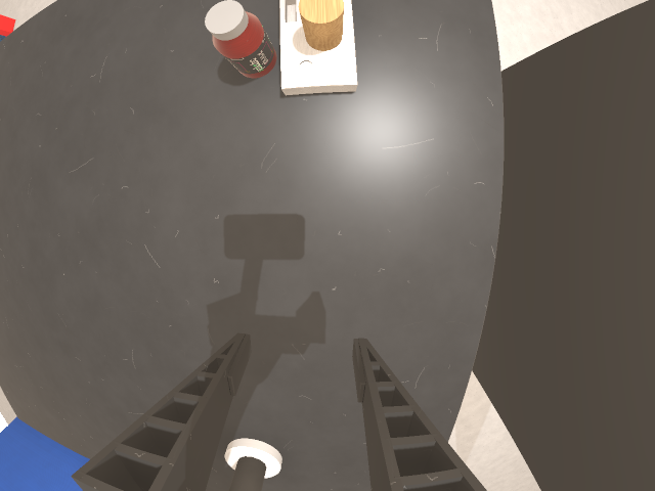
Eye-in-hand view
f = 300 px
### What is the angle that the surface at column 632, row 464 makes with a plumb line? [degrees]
0

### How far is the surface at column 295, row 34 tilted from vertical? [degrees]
90

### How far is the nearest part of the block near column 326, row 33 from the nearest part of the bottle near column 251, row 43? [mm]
8

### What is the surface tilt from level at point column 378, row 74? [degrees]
0

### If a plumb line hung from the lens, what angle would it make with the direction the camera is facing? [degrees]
14

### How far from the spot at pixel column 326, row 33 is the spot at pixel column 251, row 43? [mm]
60

